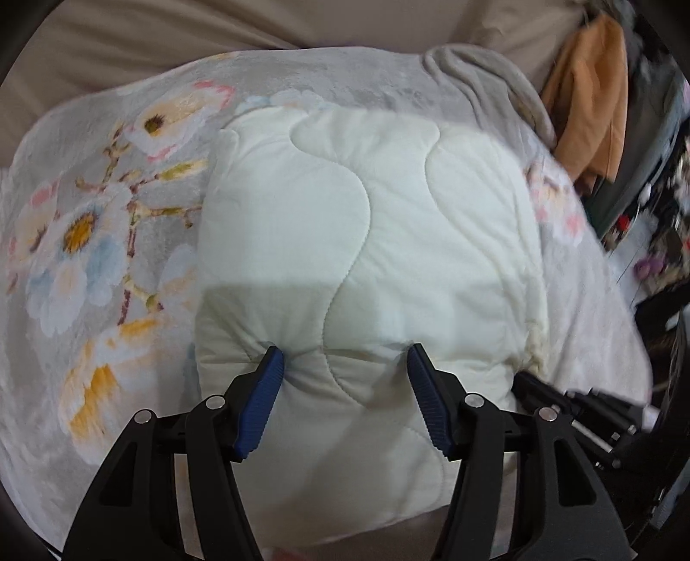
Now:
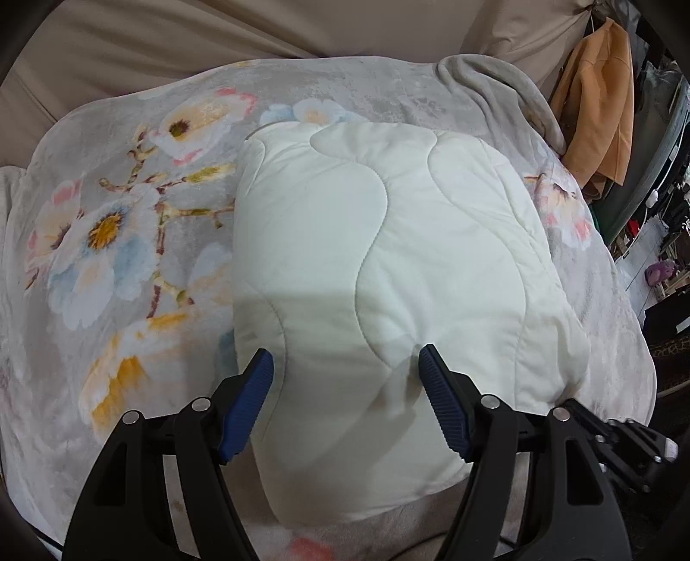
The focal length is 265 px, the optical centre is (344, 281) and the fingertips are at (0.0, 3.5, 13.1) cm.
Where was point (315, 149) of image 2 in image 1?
[294, 144]
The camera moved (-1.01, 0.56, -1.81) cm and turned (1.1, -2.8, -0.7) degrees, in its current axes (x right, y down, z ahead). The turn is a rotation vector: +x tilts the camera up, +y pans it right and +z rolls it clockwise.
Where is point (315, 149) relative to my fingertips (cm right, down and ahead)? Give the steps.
Match in image 1: (294, 144)
Lens distortion: too large to triangulate
Depth ~ 16.6 cm
Right of the camera ~ -2.0 cm
Down from the camera ~ -9.1 cm
Offset = (right, down, depth) - fingertips = (-2.0, -9.1, 16.6) - (0.0, 3.5, 13.1) = (-2.0, -12.6, 3.5) cm
Is that point where the fingertips would close? no
